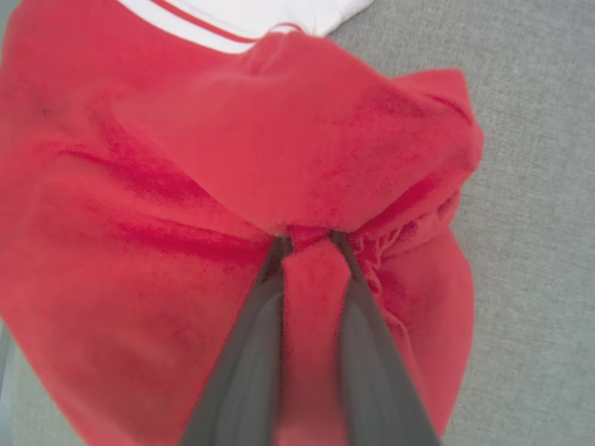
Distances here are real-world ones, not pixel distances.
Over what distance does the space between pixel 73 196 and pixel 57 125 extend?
0.037 m

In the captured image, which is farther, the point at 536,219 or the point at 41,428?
the point at 41,428

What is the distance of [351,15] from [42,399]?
24.4 cm

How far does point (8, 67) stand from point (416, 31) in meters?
0.194

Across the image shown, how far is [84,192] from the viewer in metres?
0.137

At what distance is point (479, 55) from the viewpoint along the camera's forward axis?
12.8cm

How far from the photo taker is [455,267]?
0.125 m

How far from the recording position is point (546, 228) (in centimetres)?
12.8

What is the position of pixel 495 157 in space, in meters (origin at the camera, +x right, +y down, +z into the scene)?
(0.090, -0.030, 0.129)

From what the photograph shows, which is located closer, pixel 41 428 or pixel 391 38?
pixel 391 38

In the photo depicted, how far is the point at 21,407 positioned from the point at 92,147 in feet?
0.461

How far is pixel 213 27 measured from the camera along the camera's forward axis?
5.41 inches

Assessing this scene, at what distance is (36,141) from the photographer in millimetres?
145

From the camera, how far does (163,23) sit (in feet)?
0.459

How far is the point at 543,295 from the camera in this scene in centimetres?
13.1

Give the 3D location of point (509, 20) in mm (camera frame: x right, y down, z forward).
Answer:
(98, -94, 125)
